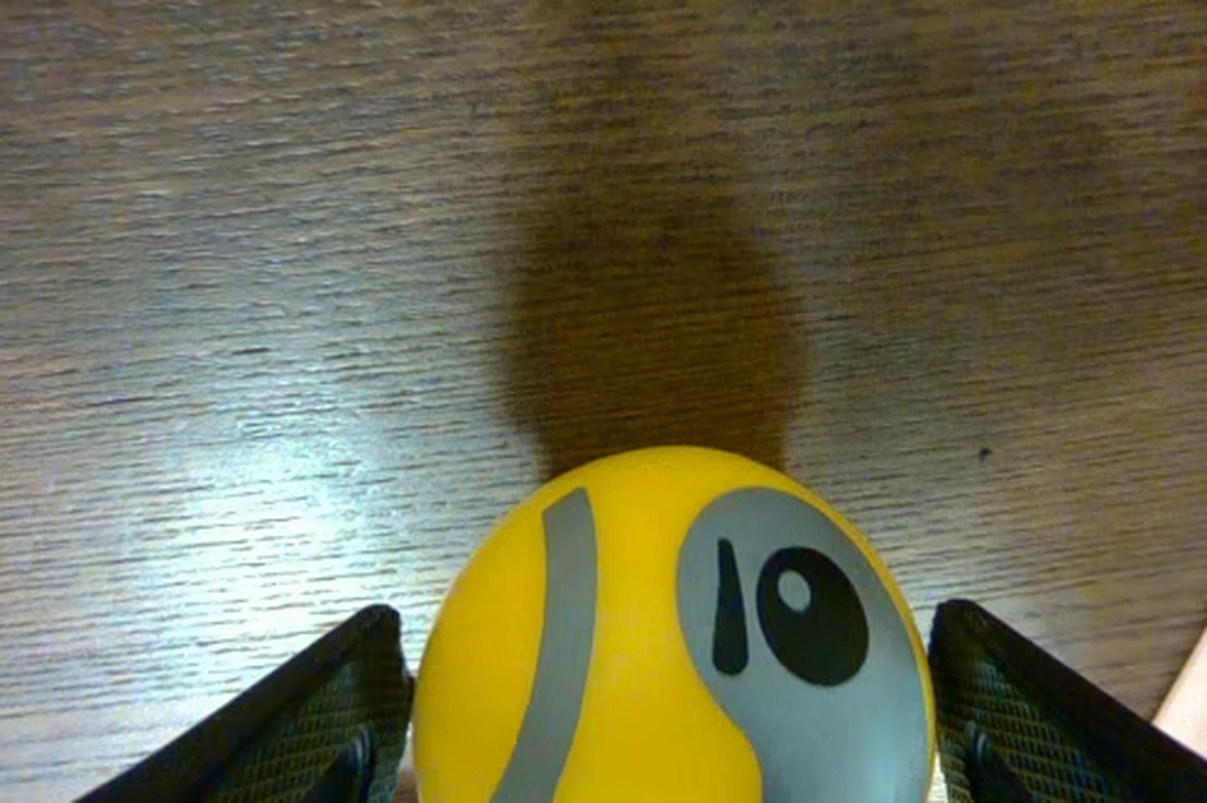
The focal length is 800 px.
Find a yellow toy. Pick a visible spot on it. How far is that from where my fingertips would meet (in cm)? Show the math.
Where the fingertips would meet: at (667, 646), depth ≈ 9.5 cm
Yellow toy: at (676, 652), depth ≈ 6.9 cm
Ahead = object depth − fingertip depth = 6.9 − 9.5 = -2.6 cm
Right of the fingertips ≈ 0.1 cm
Down from the fingertips ≈ -0.9 cm
Straight-line distance = √(ahead² + right² + down²) = √((-2.6)² + 0.1² + (-0.9)²) = 2.8 cm
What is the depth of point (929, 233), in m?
0.096
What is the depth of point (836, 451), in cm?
11.4
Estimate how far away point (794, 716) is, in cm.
6.9
